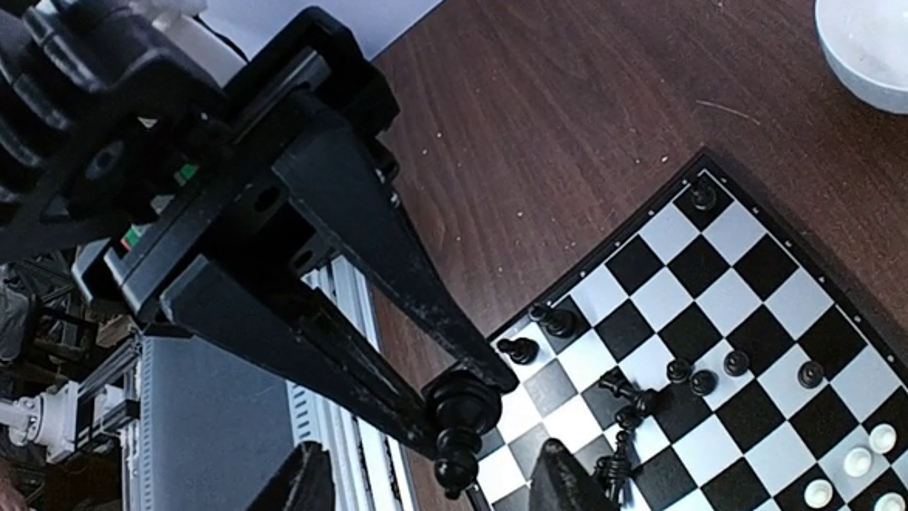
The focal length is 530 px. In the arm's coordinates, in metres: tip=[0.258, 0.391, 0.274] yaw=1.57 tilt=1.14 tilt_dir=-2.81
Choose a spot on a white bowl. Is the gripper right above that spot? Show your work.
White bowl: at (862, 5)
Going straight down, the gripper lands at: (675, 469)
Gap right in the image ≈ 0.220 m
Gap up in the image ≈ 0.233 m
Image right, in the arm's axes = (cos(yaw), sin(yaw)) = (cos(1.57), sin(1.57)) = (0.001, 1.000)
Image up, in the arm's axes = (-sin(yaw), cos(yaw)) = (-1.000, 0.001)
Move = gap right × image right + gap up × image up = 0.220 × (0.001, 1.000) + 0.233 × (-1.000, 0.001) = (-0.233, 0.220) m
Goal = tip + move = (0.258, 0.391) + (-0.233, 0.220) = (0.025, 0.611) m
Distance to move = √((-0.233)² + 0.220²) = 0.320 m
Lined up (within 0.02 m)? 0.320 ≥ 0.02, so no
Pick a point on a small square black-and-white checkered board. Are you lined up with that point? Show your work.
Small square black-and-white checkered board: at (693, 284)
Going straight down, the gripper lands at: (675, 469)
Gap right in the image ≈ 0.033 m
Gap up in the image ≈ 0.110 m
Image right, in the arm's axes = (cos(yaw), sin(yaw)) = (cos(1.57), sin(1.57)) = (0.001, 1.000)
Image up, in the arm's axes = (-sin(yaw), cos(yaw)) = (-1.000, 0.001)
Move = gap right × image right + gap up × image up = 0.033 × (0.001, 1.000) + 0.110 × (-1.000, 0.001) = (-0.110, 0.033) m
Goal = tip + move = (0.258, 0.391) + (-0.110, 0.033) = (0.148, 0.424) m
Distance to move = √((-0.110)² + 0.033²) = 0.115 m
Lined up (within 0.02 m)? 0.115 ≥ 0.02, so no
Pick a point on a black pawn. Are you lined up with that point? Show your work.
Black pawn: at (522, 350)
Going straight down, the gripper lands at: (675, 469)
Gap right in the image ≈ -0.089 m
Gap up in the image ≈ 0.097 m
Image right, in the arm's axes = (cos(yaw), sin(yaw)) = (cos(1.57), sin(1.57)) = (0.001, 1.000)
Image up, in the arm's axes = (-sin(yaw), cos(yaw)) = (-1.000, 0.001)
Move = gap right × image right + gap up × image up = -0.089 × (0.001, 1.000) + 0.097 × (-1.000, 0.001) = (-0.097, -0.089) m
Goal = tip + move = (0.258, 0.391) + (-0.097, -0.089) = (0.161, 0.302) m
Distance to move = √((-0.097)² + (-0.089)²) = 0.132 m
Lined up (within 0.02 m)? 0.132 ≥ 0.02, so no
